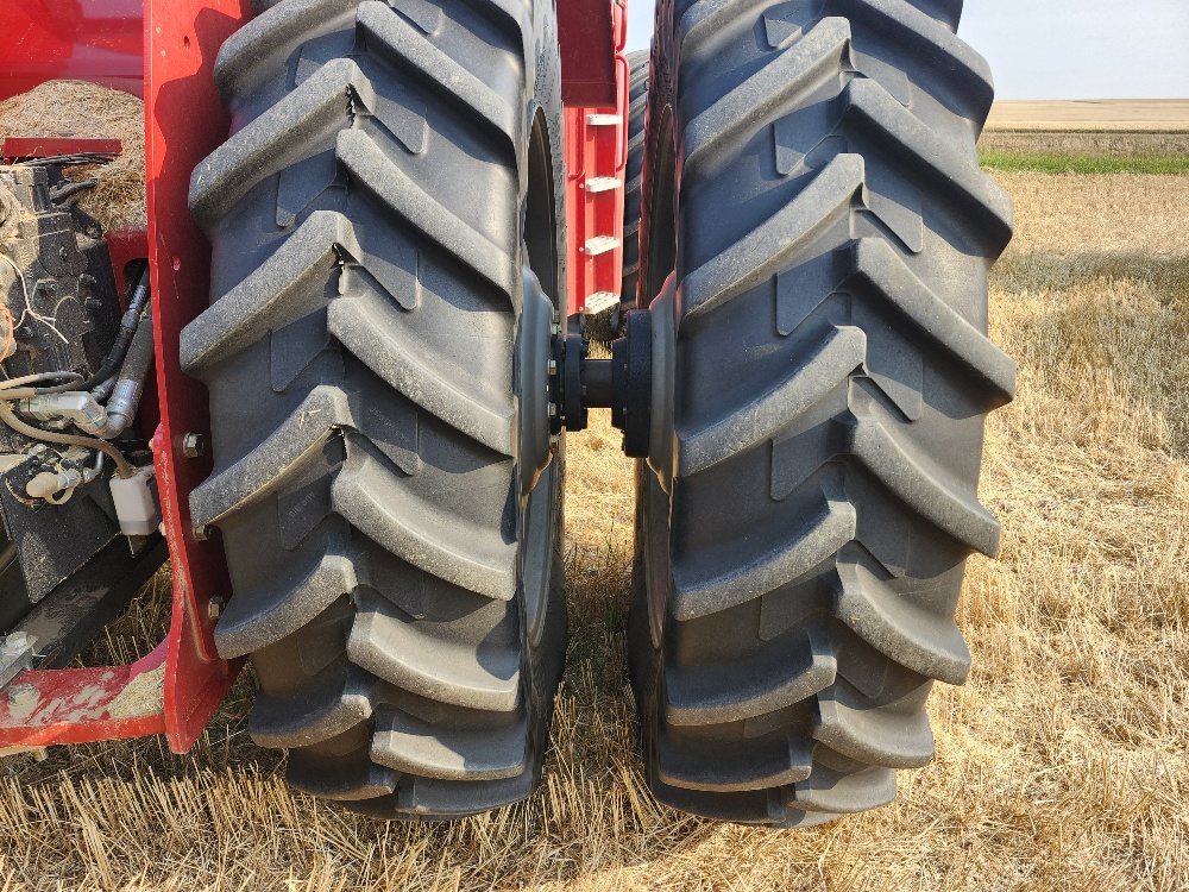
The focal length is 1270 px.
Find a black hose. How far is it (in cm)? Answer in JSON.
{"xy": [121, 335], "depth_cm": 207.6}
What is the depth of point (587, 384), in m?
2.13
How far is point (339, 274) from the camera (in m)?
1.76
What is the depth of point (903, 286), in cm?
177.2
